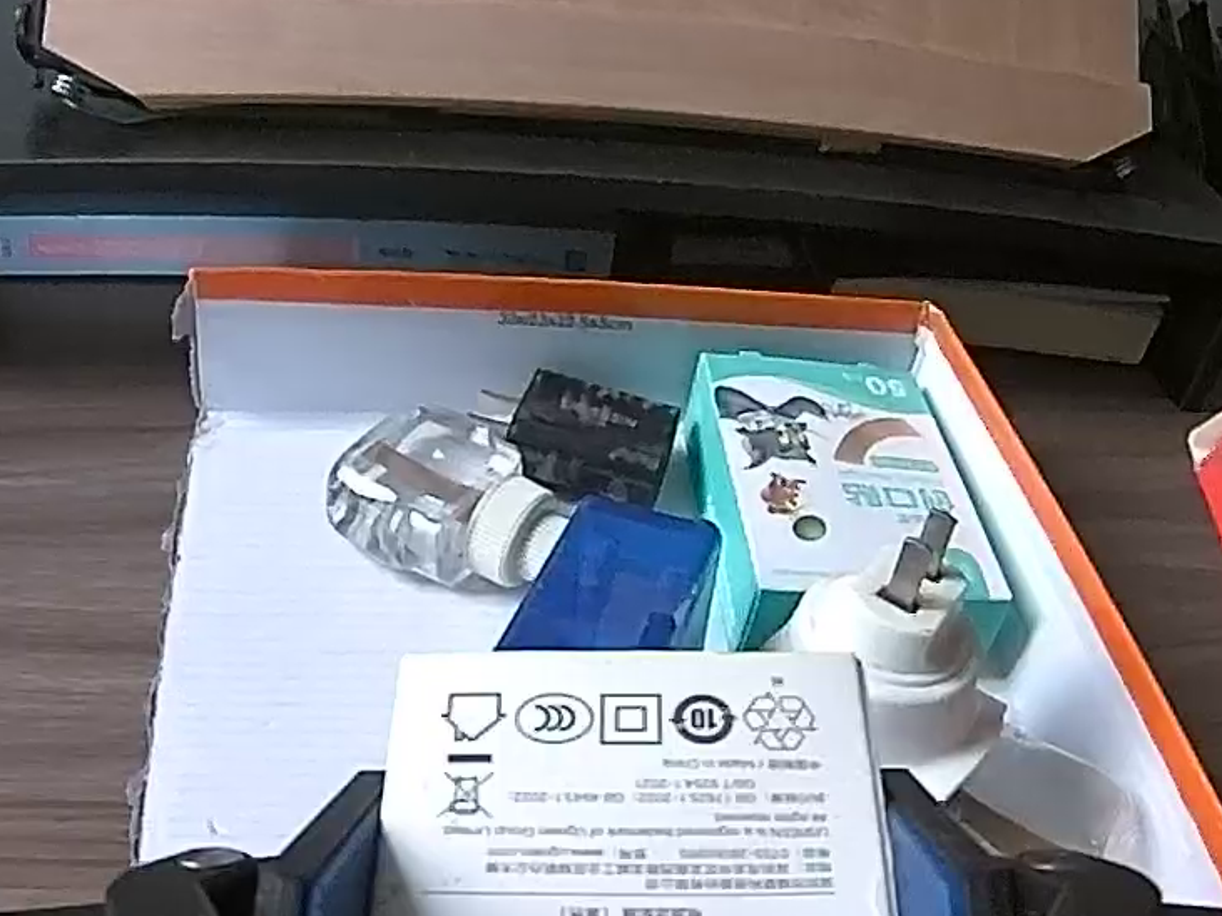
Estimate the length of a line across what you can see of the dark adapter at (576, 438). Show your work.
Actual size ≈ 4.5 cm
Edges: (512, 419), (668, 465)
Size in pixels = √((668 - 512)² + (465 - 419)²) = 163 px
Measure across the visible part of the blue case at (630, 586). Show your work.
Actual size ≈ 3.4 cm
Edges: (539, 571), (706, 599)
Size in pixels = √((706 - 539)² + (599 - 571)²) = 169 px
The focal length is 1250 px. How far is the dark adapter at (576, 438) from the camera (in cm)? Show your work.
Depth = focal length × actual size / size in pixels = 1250 × 4.5 / 163 = 34.5 cm
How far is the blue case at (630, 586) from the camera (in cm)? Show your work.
Depth = focal length × actual size / size in pixels = 1250 × 3.4 / 169 = 25.1 cm
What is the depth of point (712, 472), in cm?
34.3
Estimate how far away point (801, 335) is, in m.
0.378
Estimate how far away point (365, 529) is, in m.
0.316
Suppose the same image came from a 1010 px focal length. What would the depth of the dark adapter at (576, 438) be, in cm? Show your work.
Depth = focal length × actual size / size in pixels = 1010 × 4.5 / 163 = 27.9 cm
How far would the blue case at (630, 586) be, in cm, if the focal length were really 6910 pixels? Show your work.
Depth = focal length × actual size / size in pixels = 6910 × 3.4 / 169 = 139.0 cm
